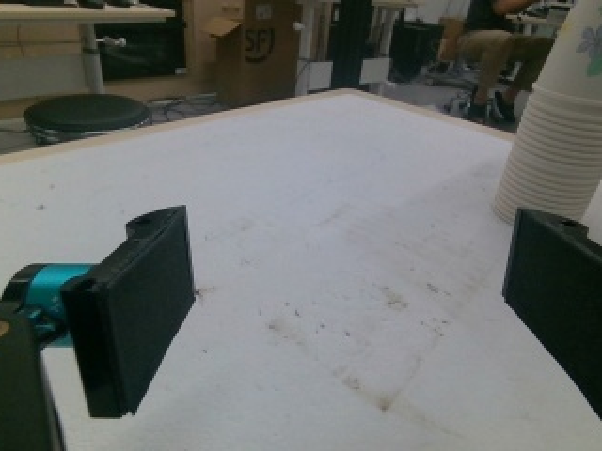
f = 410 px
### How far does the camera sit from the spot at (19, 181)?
about 332mm

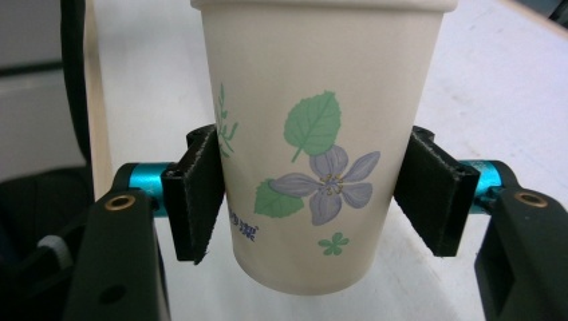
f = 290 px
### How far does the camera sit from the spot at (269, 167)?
about 74mm

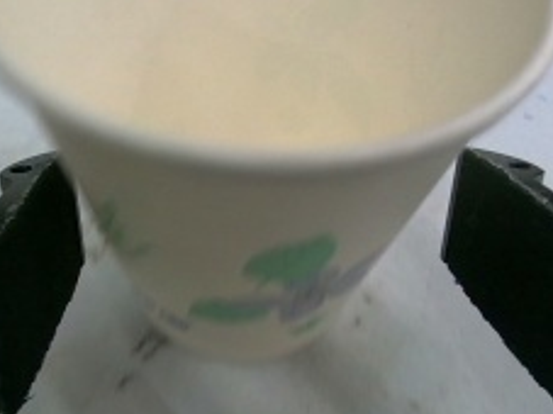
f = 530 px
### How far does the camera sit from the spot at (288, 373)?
about 115mm

